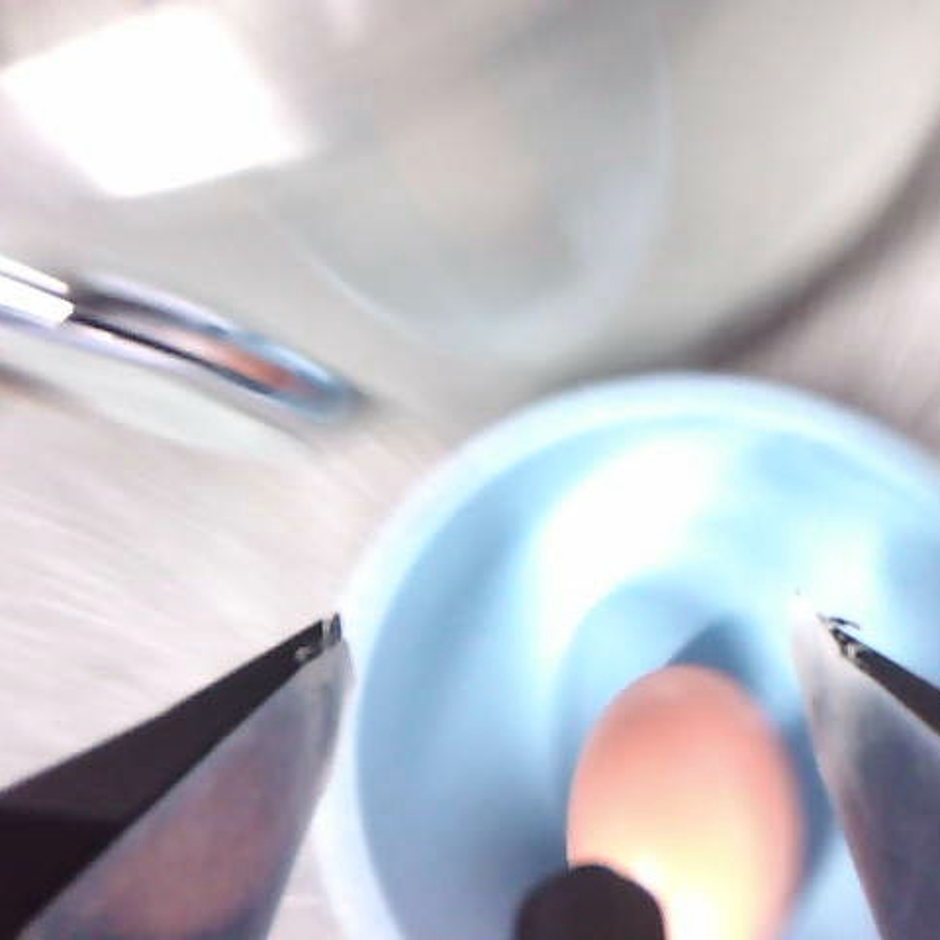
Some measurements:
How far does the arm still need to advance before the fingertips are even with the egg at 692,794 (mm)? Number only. 9
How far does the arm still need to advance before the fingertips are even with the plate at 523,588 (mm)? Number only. 38
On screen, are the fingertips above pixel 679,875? yes
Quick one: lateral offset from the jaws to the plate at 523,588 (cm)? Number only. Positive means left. +1.0
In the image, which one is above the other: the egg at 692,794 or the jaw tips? the jaw tips
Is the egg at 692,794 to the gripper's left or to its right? right
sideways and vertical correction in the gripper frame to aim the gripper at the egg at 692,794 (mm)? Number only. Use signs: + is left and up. (-20, -37)
